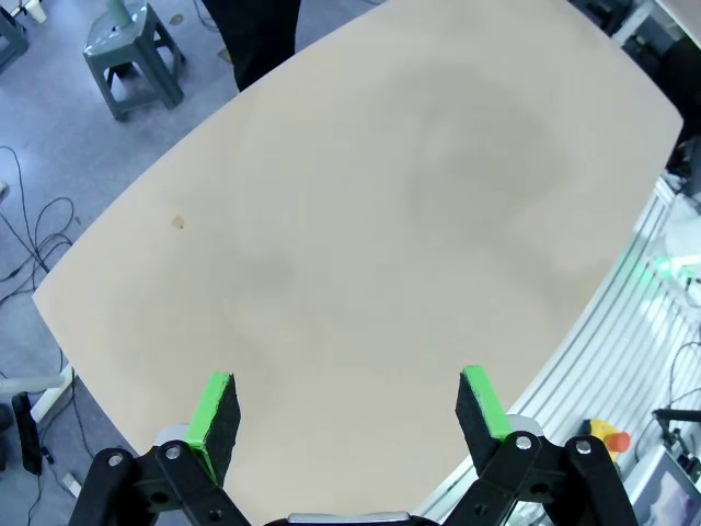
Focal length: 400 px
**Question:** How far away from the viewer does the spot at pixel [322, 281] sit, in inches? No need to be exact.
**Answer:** roughly 20 in

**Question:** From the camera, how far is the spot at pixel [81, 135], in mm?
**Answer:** roughly 1423 mm

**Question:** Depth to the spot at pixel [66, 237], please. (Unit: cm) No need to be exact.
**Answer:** roughly 134 cm

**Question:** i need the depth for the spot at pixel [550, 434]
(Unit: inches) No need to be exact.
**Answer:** roughly 24 in

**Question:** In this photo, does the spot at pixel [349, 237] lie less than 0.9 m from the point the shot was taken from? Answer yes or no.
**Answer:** yes

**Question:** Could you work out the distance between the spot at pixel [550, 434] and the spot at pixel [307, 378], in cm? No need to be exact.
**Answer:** roughly 47 cm

